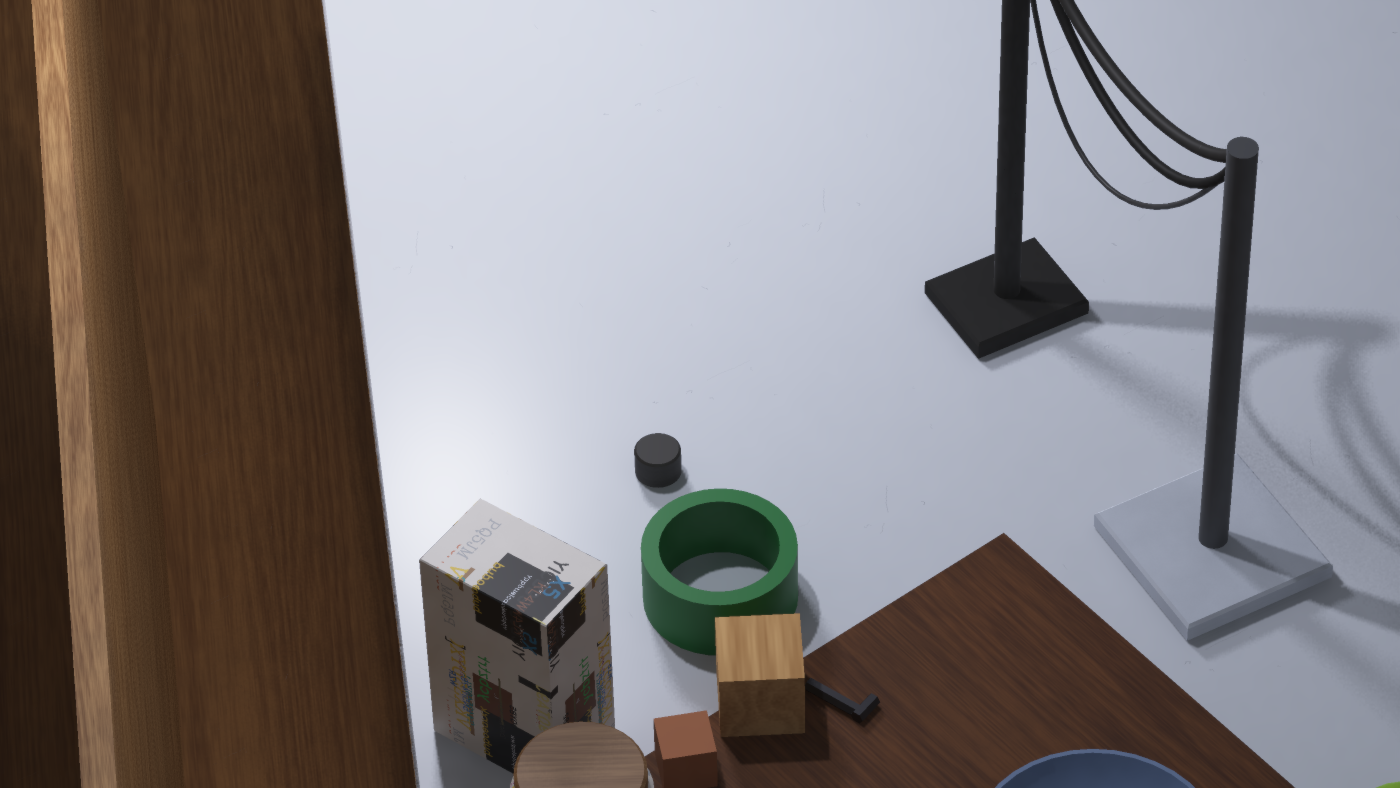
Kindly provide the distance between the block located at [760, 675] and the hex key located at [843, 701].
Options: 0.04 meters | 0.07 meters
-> 0.07 meters
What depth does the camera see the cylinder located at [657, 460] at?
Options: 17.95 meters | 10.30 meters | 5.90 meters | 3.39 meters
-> 3.39 meters
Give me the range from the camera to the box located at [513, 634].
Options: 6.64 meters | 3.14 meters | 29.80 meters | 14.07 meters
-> 3.14 meters
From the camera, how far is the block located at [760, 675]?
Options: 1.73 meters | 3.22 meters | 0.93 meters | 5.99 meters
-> 3.22 meters
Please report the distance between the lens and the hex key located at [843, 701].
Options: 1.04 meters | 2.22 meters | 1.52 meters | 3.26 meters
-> 3.26 meters
